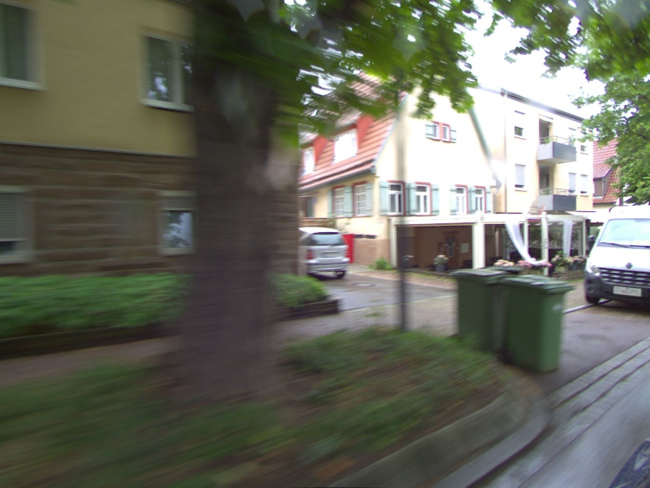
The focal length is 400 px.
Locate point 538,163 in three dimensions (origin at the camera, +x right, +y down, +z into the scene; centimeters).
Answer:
(1236, -445, 2294)

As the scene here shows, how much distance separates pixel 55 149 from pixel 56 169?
0.32 metres

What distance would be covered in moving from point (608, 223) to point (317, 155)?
13627 mm

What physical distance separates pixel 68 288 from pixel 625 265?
34.8 feet

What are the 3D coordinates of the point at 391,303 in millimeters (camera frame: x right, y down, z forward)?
(1456, 1248, 8696)

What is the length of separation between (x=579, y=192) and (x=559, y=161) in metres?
3.58

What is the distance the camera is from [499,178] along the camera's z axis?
66.5ft

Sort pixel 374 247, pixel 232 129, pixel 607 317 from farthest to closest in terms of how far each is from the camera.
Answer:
pixel 374 247, pixel 607 317, pixel 232 129

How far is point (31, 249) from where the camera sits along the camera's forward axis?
6563 mm

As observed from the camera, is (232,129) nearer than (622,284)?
Yes

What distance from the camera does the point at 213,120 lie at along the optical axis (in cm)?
260

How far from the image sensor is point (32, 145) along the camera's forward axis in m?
6.54

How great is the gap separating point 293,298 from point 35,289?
3.69 metres

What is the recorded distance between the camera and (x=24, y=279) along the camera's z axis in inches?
241

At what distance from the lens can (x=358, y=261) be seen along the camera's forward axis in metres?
16.8

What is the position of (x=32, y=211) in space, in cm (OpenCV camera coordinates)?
(-465, -50, 654)

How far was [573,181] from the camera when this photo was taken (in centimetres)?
2583

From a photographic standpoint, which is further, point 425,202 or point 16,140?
point 425,202

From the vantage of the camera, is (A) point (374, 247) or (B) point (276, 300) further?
(A) point (374, 247)

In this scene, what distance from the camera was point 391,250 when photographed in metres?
16.2

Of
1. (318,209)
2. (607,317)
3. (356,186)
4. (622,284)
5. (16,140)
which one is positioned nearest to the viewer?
(16,140)

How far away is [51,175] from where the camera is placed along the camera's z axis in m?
6.68

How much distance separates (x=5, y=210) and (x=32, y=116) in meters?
1.50
